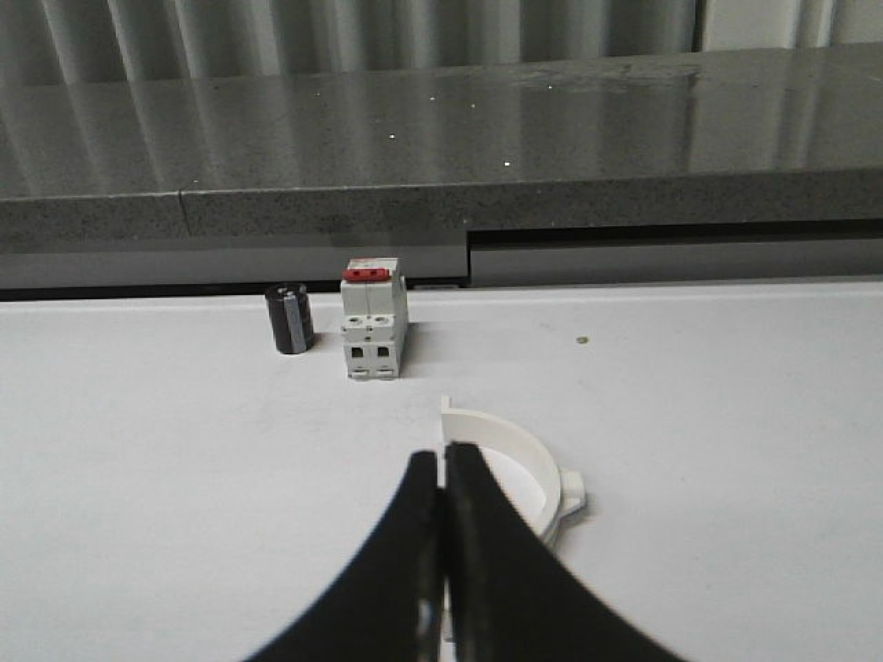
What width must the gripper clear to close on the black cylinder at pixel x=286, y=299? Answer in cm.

2.9 cm.

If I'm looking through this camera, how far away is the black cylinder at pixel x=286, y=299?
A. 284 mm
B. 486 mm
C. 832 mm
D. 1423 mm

B. 486 mm

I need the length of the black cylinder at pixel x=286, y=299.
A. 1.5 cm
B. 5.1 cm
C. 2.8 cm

B. 5.1 cm

